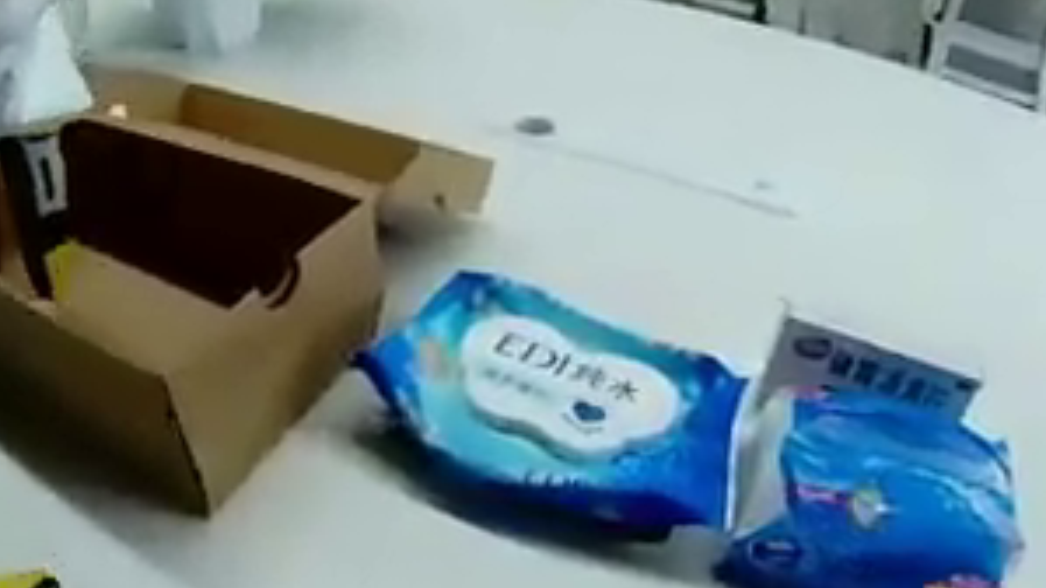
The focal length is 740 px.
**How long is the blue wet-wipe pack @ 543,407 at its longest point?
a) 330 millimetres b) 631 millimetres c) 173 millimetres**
c

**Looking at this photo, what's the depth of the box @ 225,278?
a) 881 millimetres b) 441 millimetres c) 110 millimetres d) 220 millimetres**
b

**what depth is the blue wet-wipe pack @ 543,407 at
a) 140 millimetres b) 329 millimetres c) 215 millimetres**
b

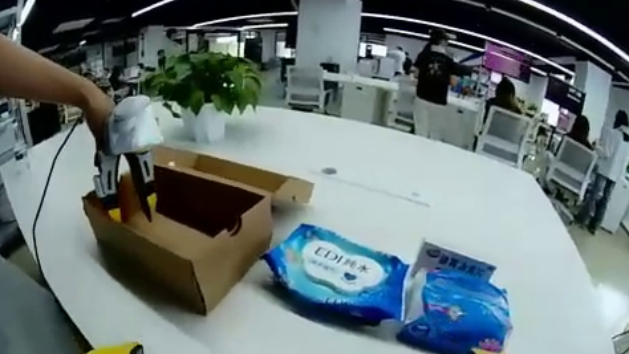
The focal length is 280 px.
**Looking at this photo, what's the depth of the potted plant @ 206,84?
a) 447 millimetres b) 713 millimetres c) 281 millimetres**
b

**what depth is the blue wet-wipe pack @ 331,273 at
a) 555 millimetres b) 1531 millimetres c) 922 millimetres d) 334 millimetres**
d

